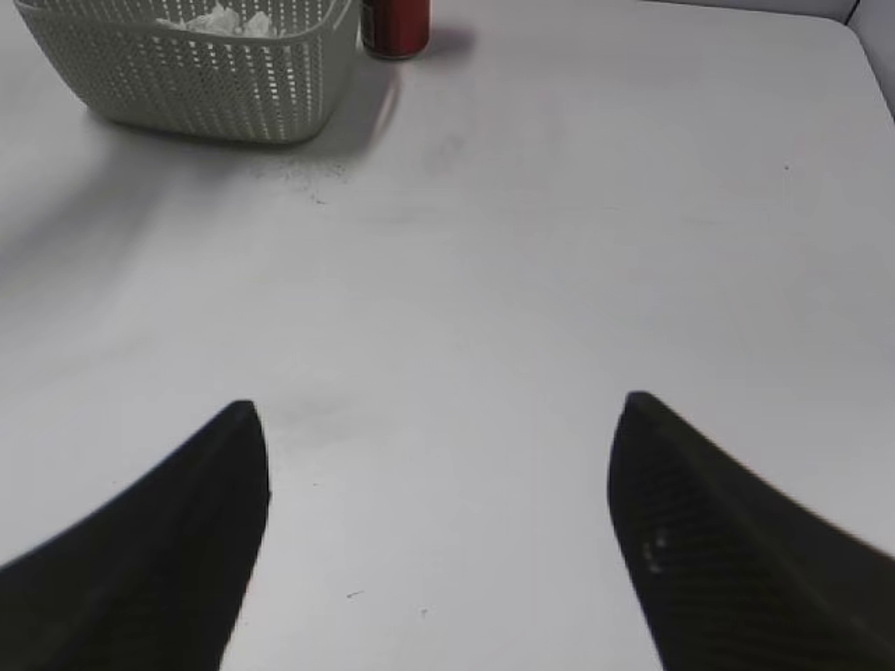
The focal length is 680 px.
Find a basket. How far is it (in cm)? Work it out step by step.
Position in the image: (210, 78)
Opposite edges: (58, 72), (346, 72)
Apparent span = 346 − 58 = 288 px
Actual span ≈ 18.1 cm
Depth = focal length × actual span / apparent span = 680 × 18.1 / 288 = 42.7 cm
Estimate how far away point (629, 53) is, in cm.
51.6
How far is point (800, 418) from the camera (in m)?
0.341
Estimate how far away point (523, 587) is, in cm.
29.6
